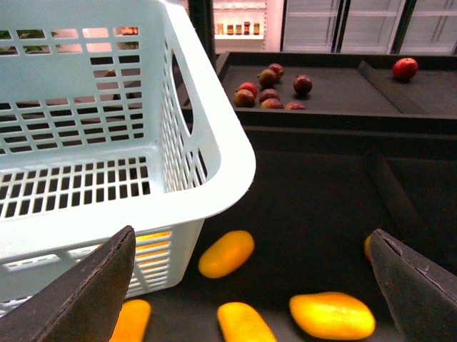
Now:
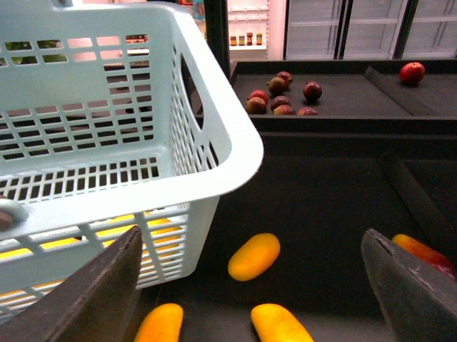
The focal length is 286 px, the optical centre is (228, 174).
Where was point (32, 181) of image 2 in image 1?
[13, 179]
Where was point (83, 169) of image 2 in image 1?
[69, 167]
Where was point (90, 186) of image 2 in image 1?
[75, 186]
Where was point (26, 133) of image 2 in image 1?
[6, 128]
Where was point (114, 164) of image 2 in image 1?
[101, 163]
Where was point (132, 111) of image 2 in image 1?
[121, 108]
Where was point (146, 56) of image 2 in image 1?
[136, 50]
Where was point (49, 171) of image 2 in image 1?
[32, 169]
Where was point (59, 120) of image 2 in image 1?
[43, 115]
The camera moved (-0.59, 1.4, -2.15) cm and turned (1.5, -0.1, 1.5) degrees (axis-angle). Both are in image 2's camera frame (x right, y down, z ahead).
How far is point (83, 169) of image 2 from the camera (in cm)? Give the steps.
Same point in image 1: (69, 167)
Lens distortion: small
Corrected for the turn = (69, 167) rotated by (-1.5, 0.1, -1.5) degrees = (70, 179)
Shift in x = 70 - 83 = -13 px
Pixels from centre = 70 - 228 = -158 px
Depth = (focal length * move right - pixels from centre * move ahead) / shift = (286 * (-0.59) - (-158) * (-2.15)) / (-13) = (-168.74 - 339.7) / (-13) = -508.44 / (-13) = 39.1 cm
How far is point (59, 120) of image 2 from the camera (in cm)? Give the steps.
Same point in image 1: (43, 115)
Lens distortion: small
Corrected for the turn = (43, 115) rotated by (-1.5, 0.1, -1.5) degrees = (43, 128)
Shift in x = 43 - 59 = -16 px
Pixels from centre = 43 - 228 = -185 px
Depth = (focal length * move right - pixels from centre * move ahead) / shift = (286 * (-0.59) - (-185) * (-2.15)) / (-16) = (-168.74 - 397.75) / (-16) = -566.49 / (-16) = 35.4 cm
